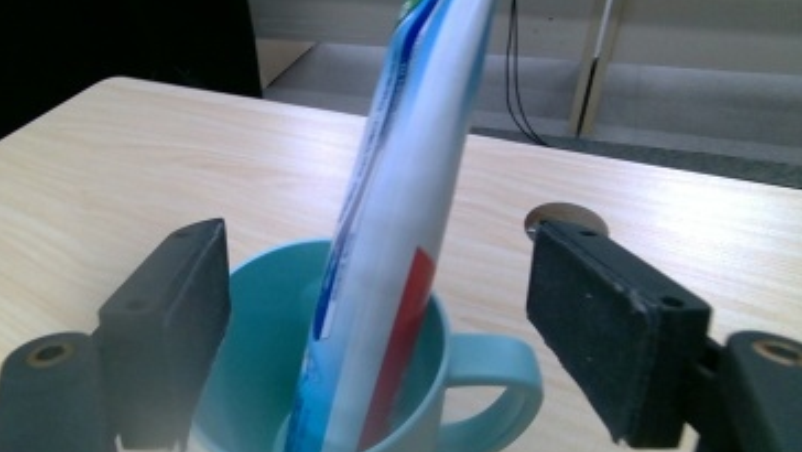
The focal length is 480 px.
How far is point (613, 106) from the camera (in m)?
1.557
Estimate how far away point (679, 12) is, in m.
1.182
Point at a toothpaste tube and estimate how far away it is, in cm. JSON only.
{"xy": [402, 184], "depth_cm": 12.3}
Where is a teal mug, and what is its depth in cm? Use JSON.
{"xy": [247, 400], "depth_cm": 19.6}
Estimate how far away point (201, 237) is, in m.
0.091
